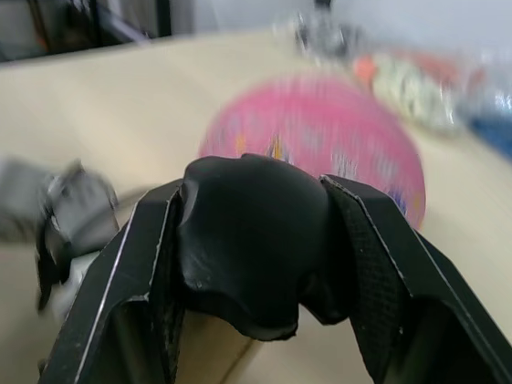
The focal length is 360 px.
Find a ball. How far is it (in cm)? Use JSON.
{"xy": [318, 123], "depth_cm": 22.2}
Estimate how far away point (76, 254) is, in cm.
23.9
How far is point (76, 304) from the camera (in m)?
0.058
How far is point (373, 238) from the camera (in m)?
0.066
